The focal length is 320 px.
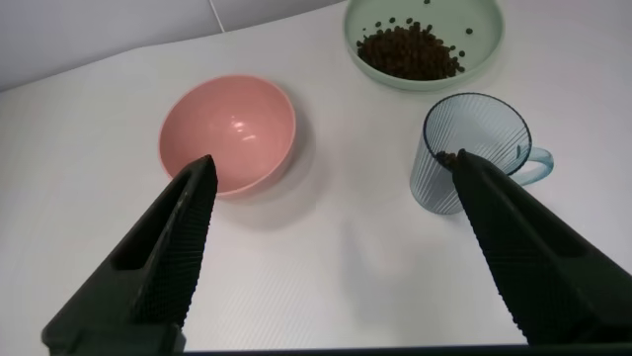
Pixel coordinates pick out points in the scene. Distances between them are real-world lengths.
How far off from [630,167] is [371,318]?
1.064ft

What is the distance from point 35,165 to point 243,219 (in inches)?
12.43

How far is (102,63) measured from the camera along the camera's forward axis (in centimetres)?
50.5

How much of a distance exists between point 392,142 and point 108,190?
0.362m

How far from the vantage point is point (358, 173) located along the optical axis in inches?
14.66

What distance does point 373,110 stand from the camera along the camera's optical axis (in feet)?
1.336

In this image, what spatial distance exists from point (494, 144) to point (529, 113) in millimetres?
143

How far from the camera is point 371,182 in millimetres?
366

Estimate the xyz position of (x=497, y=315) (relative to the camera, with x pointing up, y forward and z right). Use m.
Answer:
(-0.130, 0.296, 0.175)

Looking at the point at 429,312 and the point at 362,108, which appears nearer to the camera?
the point at 429,312

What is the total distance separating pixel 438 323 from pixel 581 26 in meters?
0.442

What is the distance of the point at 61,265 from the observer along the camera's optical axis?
1.205 ft

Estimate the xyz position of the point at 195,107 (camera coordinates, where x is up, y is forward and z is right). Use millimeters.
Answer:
(81, 372, -134)

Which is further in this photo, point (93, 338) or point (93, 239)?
point (93, 239)

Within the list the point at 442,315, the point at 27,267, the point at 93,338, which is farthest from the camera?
the point at 27,267

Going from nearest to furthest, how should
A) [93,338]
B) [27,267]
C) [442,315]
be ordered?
[93,338]
[442,315]
[27,267]

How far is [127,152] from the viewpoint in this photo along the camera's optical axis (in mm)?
424

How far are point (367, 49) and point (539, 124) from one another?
8.99 inches

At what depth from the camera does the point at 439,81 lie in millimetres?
377

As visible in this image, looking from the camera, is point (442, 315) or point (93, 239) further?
point (93, 239)

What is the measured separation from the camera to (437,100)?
0.403m

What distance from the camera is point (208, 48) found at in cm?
49.1

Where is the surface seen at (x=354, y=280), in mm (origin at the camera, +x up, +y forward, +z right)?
(-105, 323, 45)
